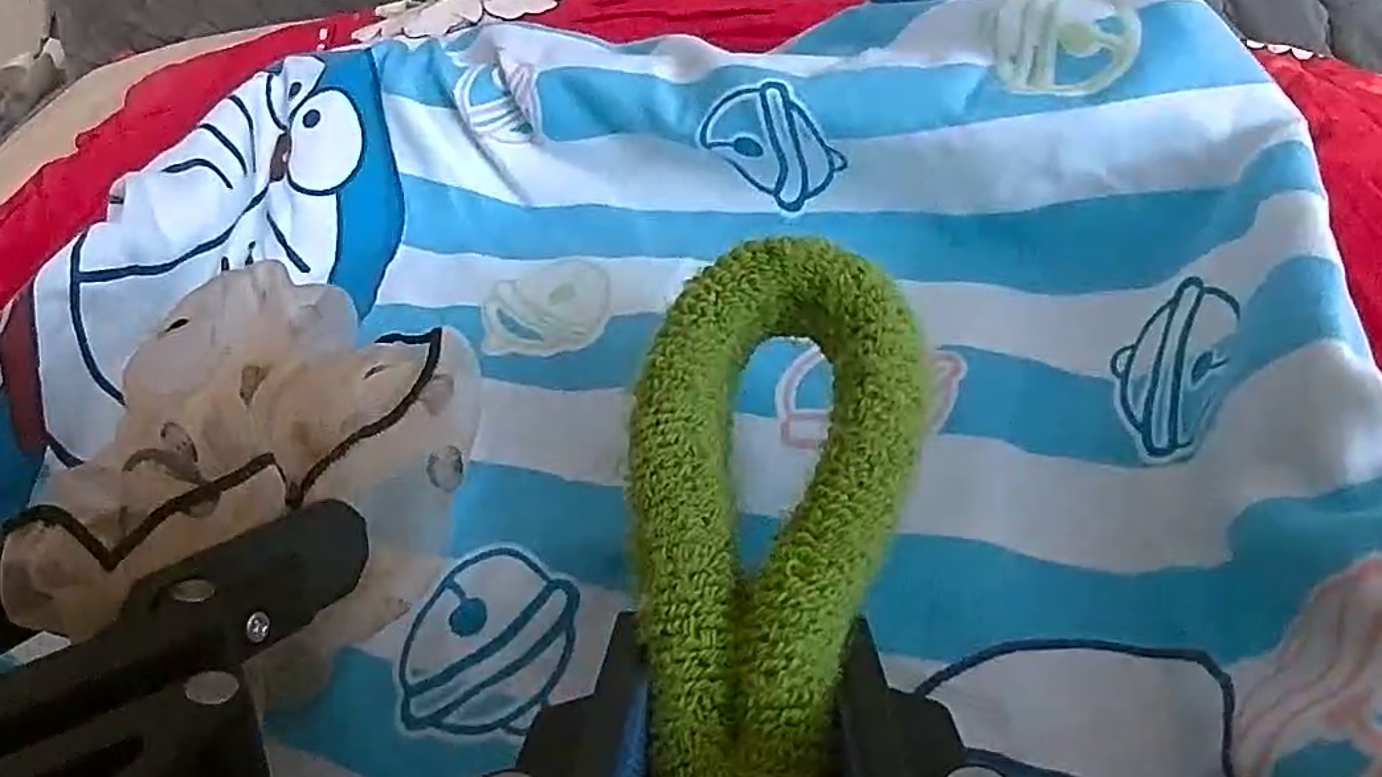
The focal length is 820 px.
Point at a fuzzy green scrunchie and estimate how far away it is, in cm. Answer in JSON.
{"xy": [747, 657], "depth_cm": 10.1}
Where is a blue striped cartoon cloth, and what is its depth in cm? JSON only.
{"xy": [1188, 579], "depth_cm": 12.1}
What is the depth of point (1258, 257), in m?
0.128
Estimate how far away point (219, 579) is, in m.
0.100
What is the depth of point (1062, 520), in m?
0.137
